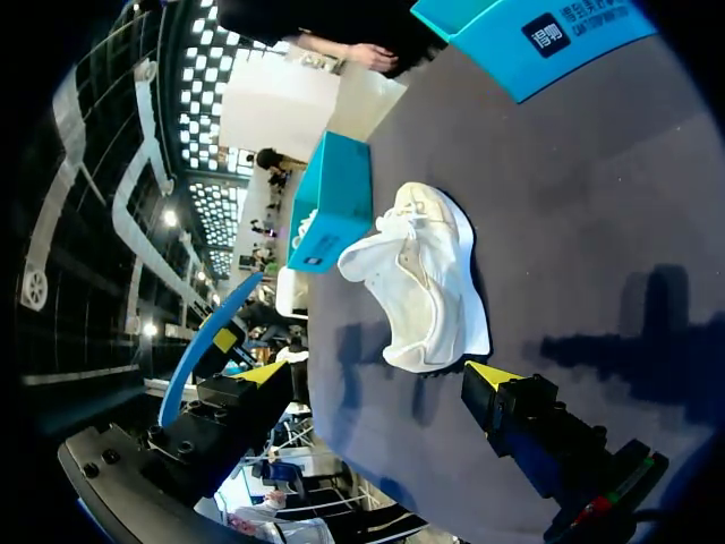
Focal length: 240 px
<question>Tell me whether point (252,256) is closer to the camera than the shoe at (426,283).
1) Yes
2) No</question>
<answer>2) No</answer>
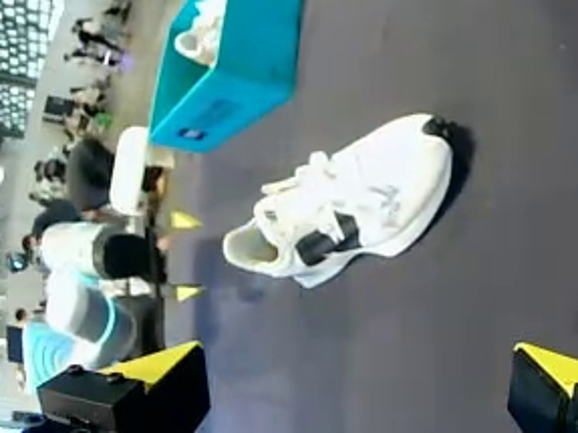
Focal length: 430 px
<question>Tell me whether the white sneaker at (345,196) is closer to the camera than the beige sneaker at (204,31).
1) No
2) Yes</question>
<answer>2) Yes</answer>
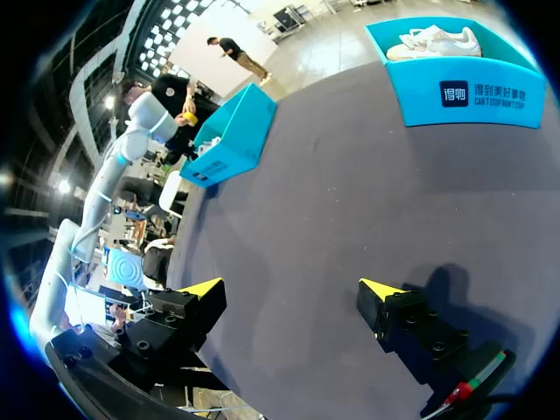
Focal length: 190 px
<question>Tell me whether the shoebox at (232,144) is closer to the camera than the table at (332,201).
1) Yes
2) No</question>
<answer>2) No</answer>
